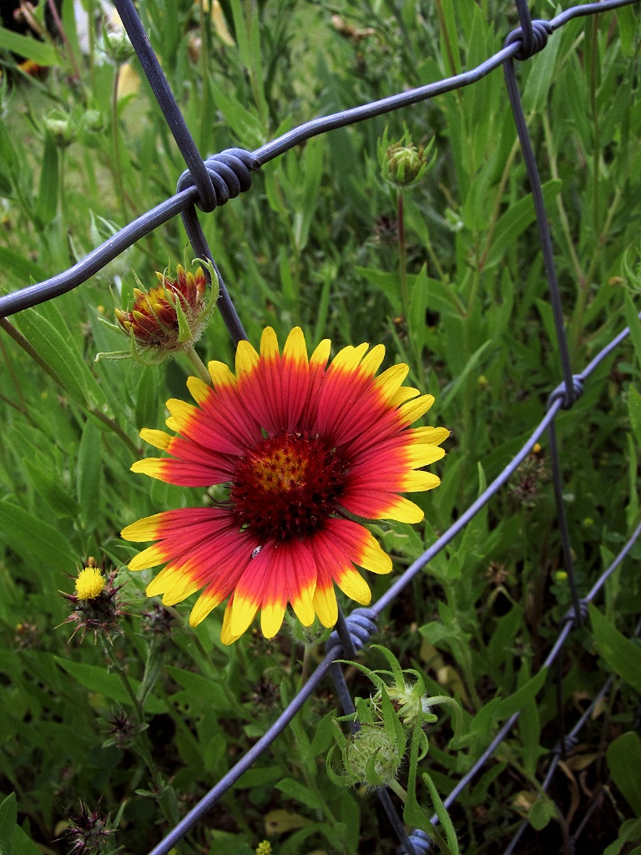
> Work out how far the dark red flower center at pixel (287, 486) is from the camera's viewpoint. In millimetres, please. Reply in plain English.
From the lens, the dark red flower center at pixel (287, 486) is about 210 mm away.
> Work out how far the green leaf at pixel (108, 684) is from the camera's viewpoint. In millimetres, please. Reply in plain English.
From the lens, the green leaf at pixel (108, 684) is about 279 mm away.
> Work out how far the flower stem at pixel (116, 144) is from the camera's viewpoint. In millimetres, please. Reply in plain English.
From the lens, the flower stem at pixel (116, 144) is about 349 mm away.
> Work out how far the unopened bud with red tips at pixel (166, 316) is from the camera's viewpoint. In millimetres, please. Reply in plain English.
From the lens, the unopened bud with red tips at pixel (166, 316) is about 196 mm away.
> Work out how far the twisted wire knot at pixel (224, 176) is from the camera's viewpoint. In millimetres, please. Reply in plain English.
From the lens, the twisted wire knot at pixel (224, 176) is about 195 mm away.
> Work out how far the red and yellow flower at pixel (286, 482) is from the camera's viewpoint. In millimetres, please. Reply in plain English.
From the lens, the red and yellow flower at pixel (286, 482) is about 212 mm away.
